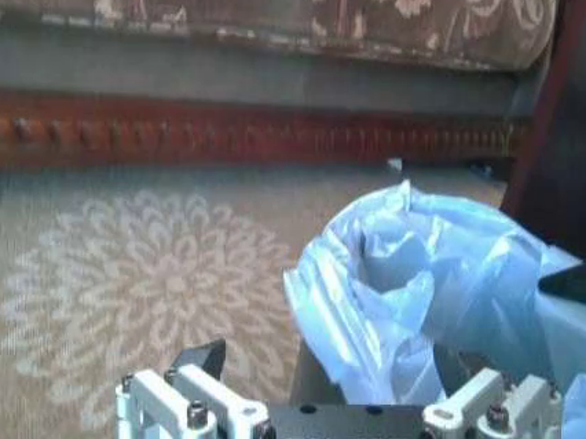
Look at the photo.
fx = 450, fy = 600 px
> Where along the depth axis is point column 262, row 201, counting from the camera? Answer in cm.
92.7 cm
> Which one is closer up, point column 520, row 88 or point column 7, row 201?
Point column 7, row 201
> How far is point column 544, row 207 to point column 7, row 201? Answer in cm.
85.3 cm
